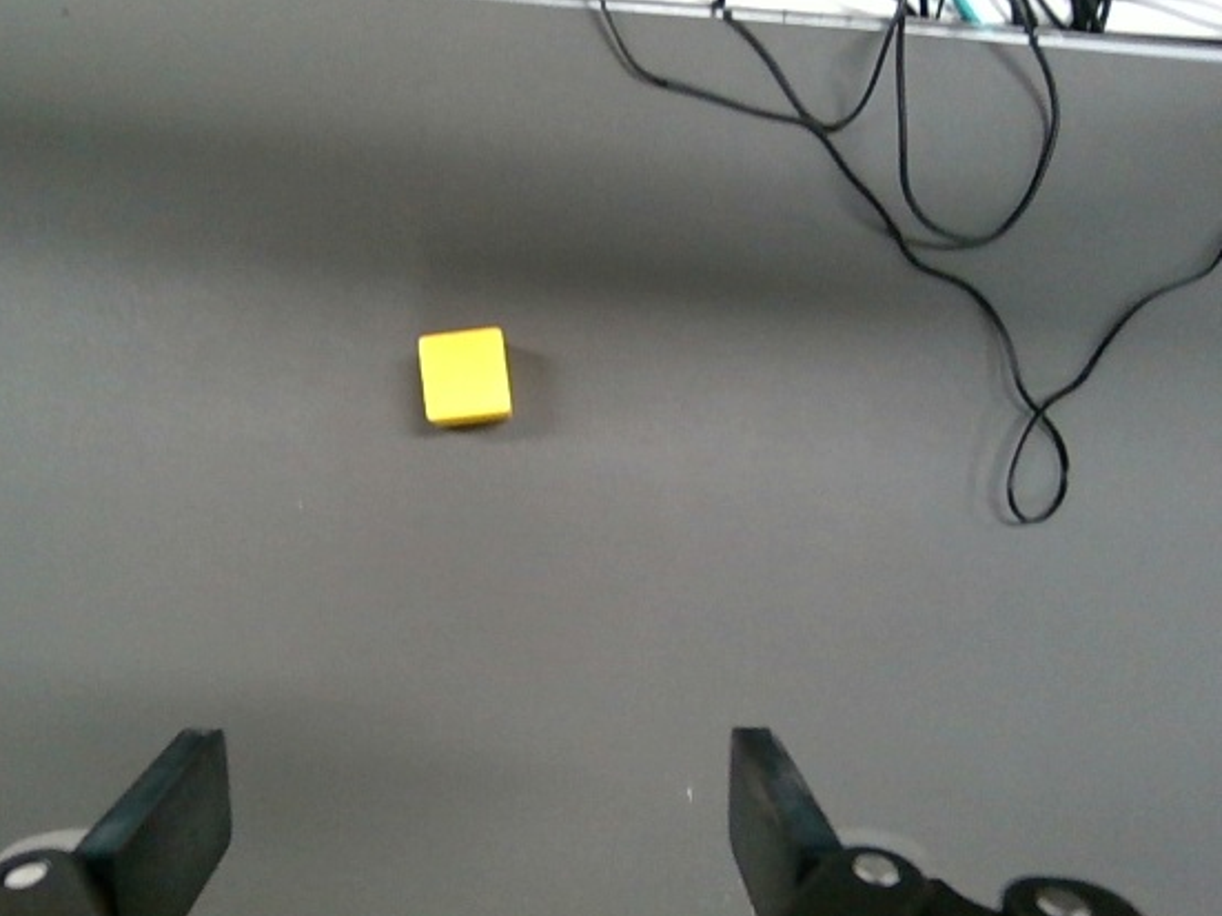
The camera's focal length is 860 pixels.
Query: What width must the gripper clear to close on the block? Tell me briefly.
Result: 5.0 cm, roughly.
